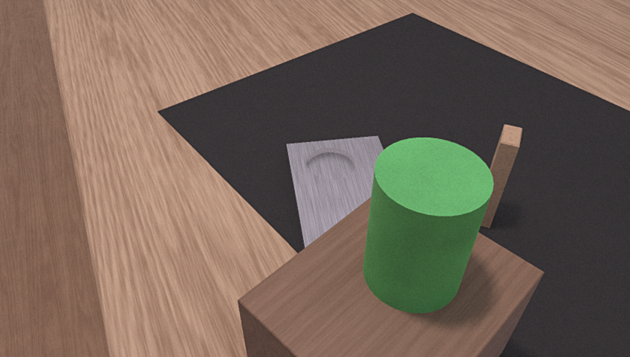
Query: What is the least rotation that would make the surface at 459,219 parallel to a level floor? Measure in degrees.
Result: 90
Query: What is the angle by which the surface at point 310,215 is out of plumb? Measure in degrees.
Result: 90
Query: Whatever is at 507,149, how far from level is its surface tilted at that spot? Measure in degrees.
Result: 90
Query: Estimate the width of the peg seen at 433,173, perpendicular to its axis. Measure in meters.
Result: 0.04
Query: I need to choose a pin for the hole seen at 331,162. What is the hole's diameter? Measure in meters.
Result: 0.04
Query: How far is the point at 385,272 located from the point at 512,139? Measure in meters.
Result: 0.14
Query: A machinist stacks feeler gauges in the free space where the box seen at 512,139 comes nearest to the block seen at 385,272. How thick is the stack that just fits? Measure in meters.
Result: 0.07
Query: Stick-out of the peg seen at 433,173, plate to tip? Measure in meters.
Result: 0.06
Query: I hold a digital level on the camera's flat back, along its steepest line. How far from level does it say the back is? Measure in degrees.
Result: 48
